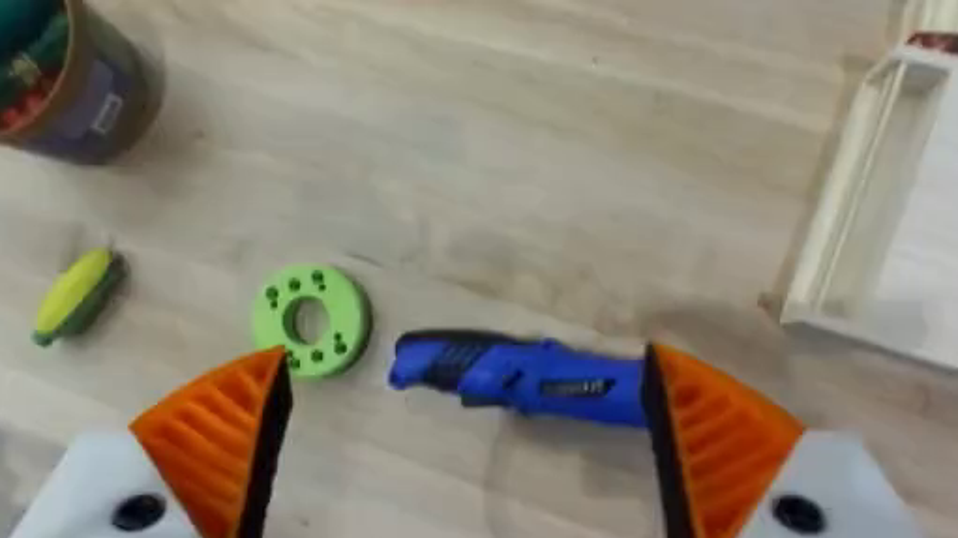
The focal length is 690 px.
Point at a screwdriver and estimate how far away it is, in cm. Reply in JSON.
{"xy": [527, 375], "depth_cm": 46.4}
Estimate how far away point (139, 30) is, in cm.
58.0
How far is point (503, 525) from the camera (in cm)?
50.3
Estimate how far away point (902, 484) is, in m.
0.456
